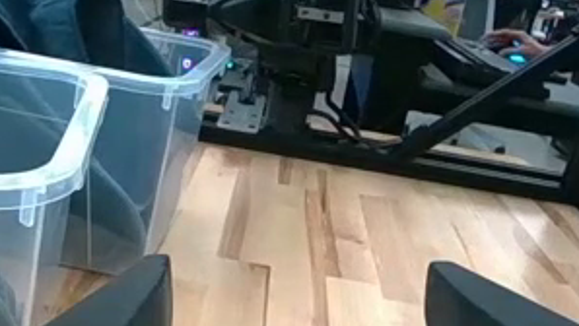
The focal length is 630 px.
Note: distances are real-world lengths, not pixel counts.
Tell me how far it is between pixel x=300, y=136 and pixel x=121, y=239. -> 36.2 centimetres.
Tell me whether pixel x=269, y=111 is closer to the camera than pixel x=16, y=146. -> No.
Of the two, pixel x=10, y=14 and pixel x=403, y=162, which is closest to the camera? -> Pixel x=10, y=14.
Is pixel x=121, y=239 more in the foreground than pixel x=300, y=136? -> Yes.
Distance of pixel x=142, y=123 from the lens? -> 43.3 centimetres.
